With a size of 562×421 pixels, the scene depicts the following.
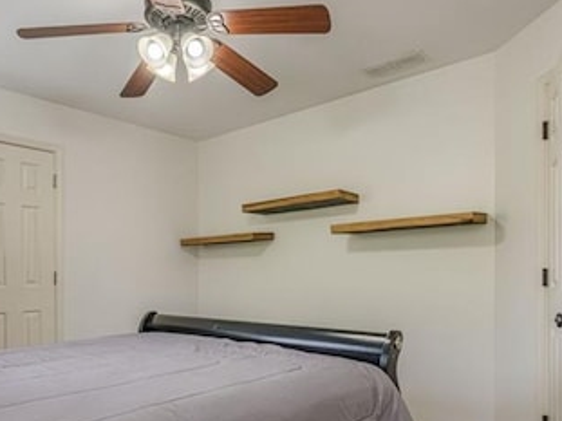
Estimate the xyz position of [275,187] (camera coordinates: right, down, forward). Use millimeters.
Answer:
(-74, -180, 4378)

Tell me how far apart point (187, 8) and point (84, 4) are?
2.52 feet

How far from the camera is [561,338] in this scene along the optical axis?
92.4 inches

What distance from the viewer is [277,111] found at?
4.30 meters

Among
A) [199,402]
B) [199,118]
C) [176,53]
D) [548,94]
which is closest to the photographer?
[199,402]

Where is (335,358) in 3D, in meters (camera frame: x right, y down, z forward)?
(0.21, 0.60, 1.95)

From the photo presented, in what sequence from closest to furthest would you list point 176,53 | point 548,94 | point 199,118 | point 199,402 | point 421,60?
point 199,402
point 176,53
point 548,94
point 421,60
point 199,118

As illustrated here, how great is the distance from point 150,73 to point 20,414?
1.79 metres

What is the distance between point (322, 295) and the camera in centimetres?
395

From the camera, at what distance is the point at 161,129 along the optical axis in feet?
15.1

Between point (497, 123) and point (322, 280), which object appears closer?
point (497, 123)

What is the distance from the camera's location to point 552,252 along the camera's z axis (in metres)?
2.65

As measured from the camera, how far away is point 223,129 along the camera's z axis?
185 inches

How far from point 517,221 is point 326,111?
5.65 feet

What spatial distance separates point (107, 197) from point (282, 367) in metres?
2.92

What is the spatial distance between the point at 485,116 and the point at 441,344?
4.92ft

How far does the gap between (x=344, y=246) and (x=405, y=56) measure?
1.37 m

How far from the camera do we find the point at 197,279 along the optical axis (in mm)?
4845

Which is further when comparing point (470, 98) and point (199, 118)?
point (199, 118)

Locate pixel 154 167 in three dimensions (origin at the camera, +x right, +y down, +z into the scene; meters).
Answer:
(-1.21, -0.39, 4.59)

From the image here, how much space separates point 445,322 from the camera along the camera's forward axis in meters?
3.40

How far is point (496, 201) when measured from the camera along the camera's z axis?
329 cm
